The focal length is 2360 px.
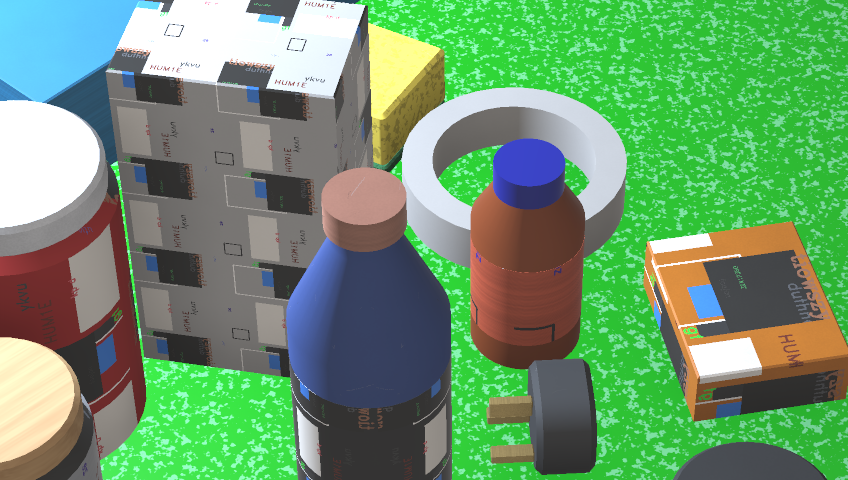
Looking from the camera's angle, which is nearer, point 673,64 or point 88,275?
point 88,275

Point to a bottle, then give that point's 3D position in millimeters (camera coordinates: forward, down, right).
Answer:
[370,344], at (846, 37, -19)

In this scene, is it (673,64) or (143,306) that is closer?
(143,306)

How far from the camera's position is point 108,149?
44.29 inches

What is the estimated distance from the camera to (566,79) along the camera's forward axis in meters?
1.176

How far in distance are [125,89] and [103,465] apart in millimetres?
167

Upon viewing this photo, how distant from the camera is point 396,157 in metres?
1.127

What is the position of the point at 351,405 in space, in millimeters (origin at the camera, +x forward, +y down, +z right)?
(862, 60, -26)

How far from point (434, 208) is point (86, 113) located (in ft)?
0.558

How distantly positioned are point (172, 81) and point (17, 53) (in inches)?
7.87

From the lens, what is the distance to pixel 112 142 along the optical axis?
1125 millimetres

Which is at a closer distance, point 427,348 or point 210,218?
point 427,348

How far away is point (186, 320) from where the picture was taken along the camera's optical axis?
3.337ft

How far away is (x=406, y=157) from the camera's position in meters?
1.098

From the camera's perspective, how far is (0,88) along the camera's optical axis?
1093 millimetres

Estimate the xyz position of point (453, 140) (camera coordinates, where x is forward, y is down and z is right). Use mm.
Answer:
(1122, -47, 14)

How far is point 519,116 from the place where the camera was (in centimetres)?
112.8

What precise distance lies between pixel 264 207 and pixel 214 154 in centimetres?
3.2
